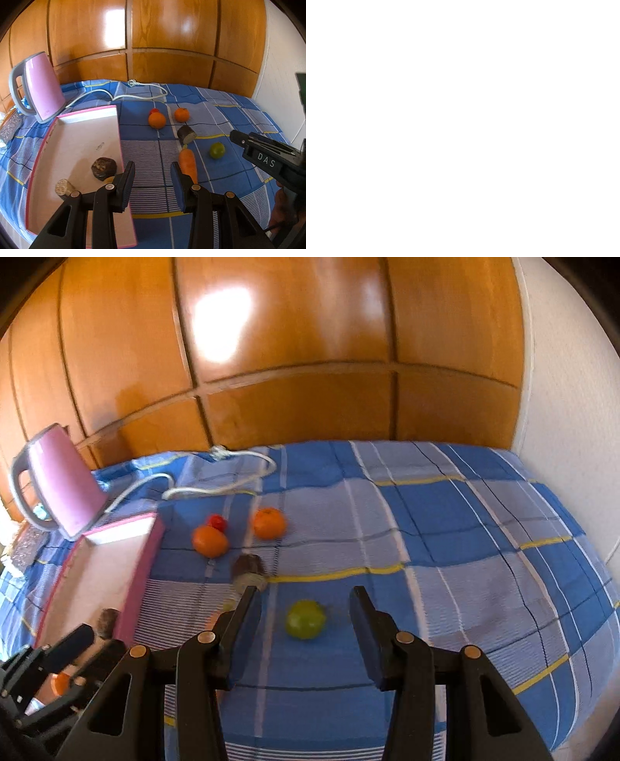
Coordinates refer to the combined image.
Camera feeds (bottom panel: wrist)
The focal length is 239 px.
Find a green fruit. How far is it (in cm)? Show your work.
Pixel: (305, 620)
Edge pixels: (285, 619), (327, 619)
Apparent span = 327 - 285 = 42 px
Real span ~ 3.1 cm
Depth = focal length * real span / apparent span = 239 * 3.1 / 42 = 17.6 cm
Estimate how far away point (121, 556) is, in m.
0.27
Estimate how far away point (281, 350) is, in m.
0.34
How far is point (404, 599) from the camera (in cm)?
19.1
